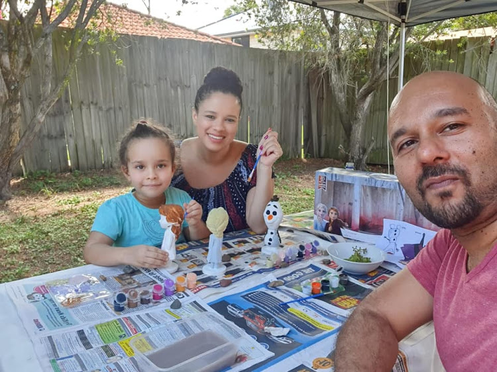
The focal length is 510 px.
the white unpainted figurine near [215, 241] vs the white ceramic bowl near [348, 251], which is bigger irl white unpainted figurine
The olaf snowman figurine near [272, 226] — real length? [feet] Digits only. 0.5
